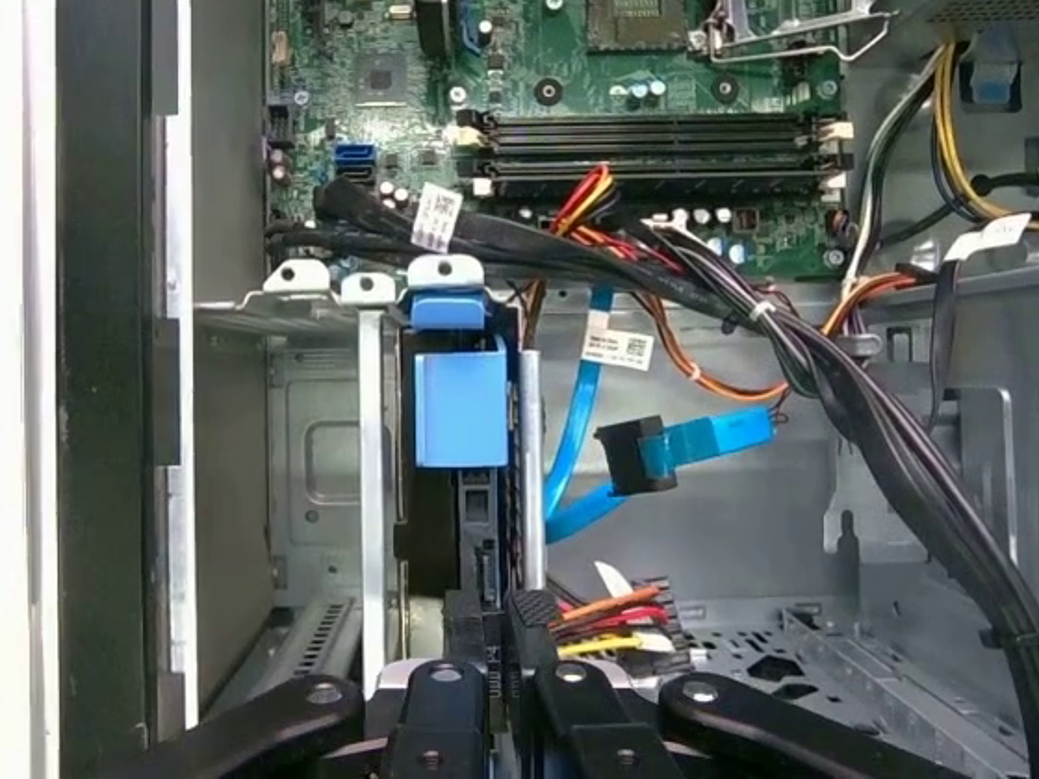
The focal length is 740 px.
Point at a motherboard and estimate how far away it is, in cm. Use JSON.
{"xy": [492, 45], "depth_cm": 31.3}
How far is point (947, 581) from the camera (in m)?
0.256
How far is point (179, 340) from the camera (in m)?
0.159
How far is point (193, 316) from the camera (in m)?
0.161
